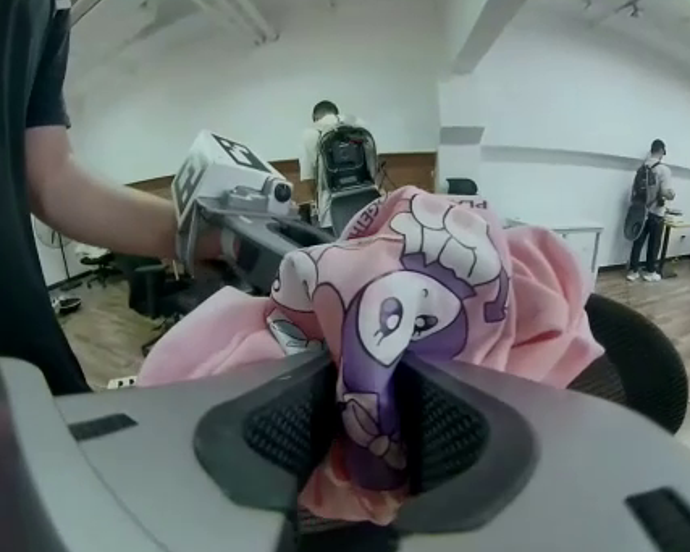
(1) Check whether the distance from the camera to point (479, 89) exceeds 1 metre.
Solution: Yes
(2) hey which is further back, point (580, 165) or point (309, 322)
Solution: Point (580, 165)
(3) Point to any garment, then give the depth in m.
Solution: (372, 401), 0.1 metres
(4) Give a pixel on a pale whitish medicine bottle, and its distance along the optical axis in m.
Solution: I can't tell, because I don't see any pale whitish medicine bottle.
